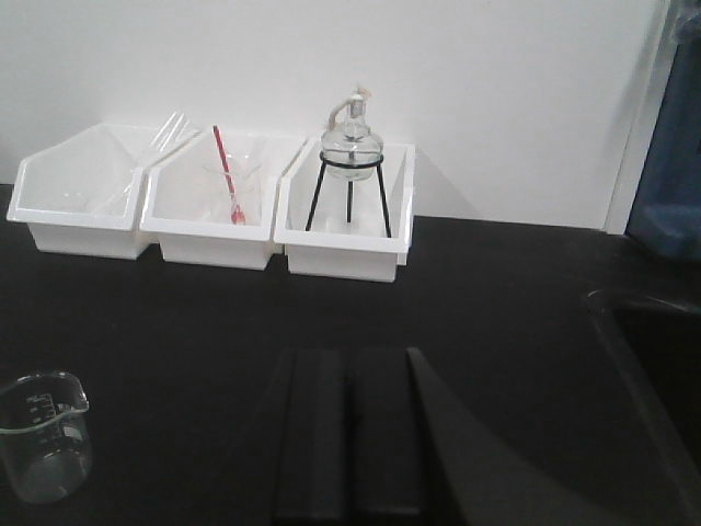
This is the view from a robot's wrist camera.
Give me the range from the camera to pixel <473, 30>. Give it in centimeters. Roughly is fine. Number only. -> 71
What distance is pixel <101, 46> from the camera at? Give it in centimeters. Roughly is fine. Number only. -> 77
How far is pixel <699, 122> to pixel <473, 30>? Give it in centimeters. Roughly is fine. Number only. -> 31
